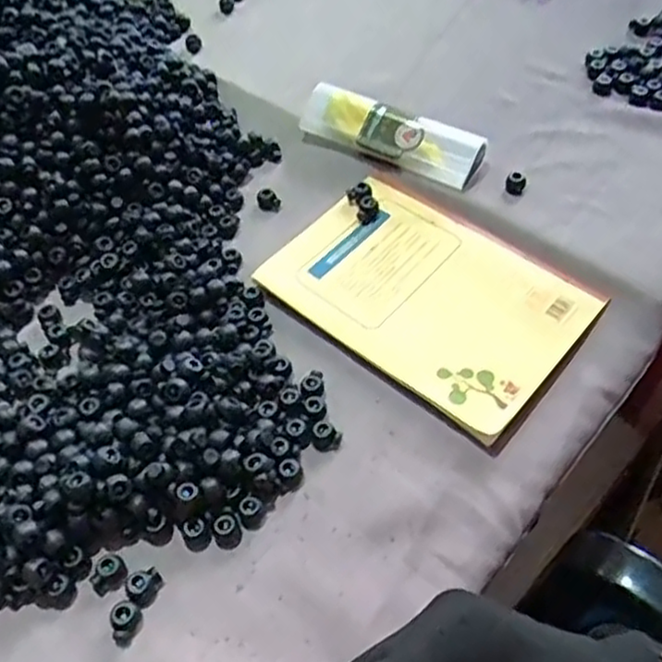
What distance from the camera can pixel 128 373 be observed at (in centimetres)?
45.3

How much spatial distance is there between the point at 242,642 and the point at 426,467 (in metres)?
0.145

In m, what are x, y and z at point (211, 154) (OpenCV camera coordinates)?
(-0.099, -0.146, 0.585)

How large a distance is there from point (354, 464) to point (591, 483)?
55.4 centimetres

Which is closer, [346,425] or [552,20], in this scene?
[346,425]

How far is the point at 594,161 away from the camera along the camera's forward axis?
1.832 feet

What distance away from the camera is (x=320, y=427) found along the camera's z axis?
1.442 ft

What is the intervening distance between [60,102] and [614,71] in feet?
1.534

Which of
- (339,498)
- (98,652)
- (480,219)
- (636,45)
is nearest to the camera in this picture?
(98,652)

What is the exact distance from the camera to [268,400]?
1.485 ft

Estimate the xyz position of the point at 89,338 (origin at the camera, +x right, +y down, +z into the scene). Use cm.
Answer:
(-16.7, 0.5, 48.9)

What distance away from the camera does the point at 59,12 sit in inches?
25.18

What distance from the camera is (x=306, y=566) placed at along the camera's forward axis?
0.394 metres

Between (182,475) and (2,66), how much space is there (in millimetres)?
366

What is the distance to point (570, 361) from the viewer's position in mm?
465

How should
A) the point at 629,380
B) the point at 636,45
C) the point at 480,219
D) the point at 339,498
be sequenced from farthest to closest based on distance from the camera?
the point at 636,45
the point at 480,219
the point at 629,380
the point at 339,498

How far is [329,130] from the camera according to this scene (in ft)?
1.952

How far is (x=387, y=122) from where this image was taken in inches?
22.71

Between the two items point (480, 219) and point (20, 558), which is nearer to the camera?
point (20, 558)

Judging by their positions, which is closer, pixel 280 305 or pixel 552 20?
pixel 280 305

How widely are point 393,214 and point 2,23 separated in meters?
0.405

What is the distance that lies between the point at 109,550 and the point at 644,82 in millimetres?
562

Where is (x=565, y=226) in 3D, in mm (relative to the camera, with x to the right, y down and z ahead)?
(173, -78, 524)
